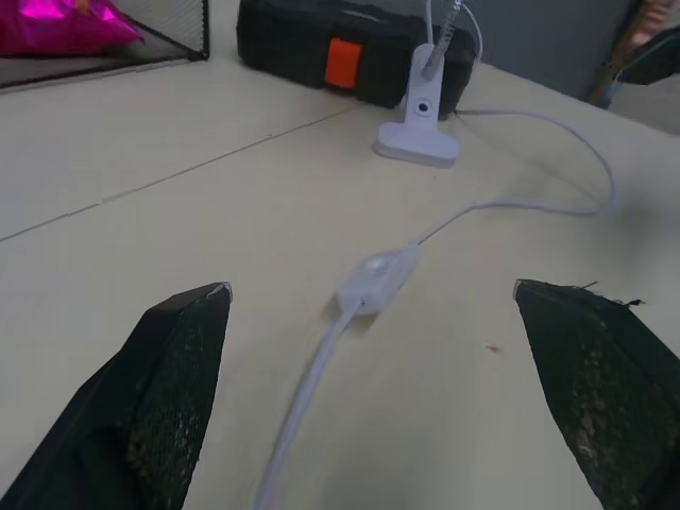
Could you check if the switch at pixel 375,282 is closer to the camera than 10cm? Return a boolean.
False
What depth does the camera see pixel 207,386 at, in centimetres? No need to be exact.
Estimated at 8cm.
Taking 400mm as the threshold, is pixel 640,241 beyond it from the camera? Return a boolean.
False
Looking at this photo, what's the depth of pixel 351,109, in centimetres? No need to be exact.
The depth is 41cm.
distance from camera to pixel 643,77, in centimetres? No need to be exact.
23cm, roughly.
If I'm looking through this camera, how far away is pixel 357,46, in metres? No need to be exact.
The depth is 0.40m.
